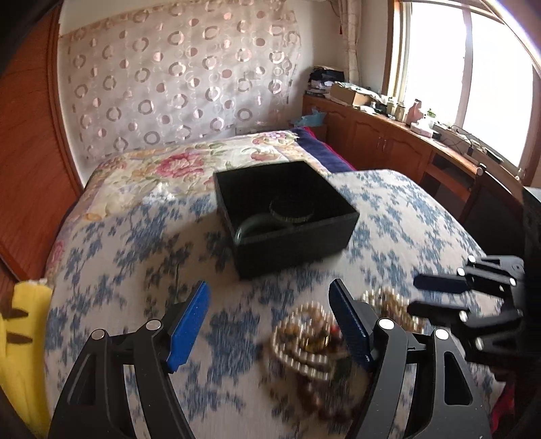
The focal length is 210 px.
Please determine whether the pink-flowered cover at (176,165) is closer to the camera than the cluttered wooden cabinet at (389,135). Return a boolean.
true

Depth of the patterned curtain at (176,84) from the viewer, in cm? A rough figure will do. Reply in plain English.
From where the picture was taken, the patterned curtain at (176,84) is about 137 cm away.

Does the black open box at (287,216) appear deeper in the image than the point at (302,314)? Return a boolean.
true

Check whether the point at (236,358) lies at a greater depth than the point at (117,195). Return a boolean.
false

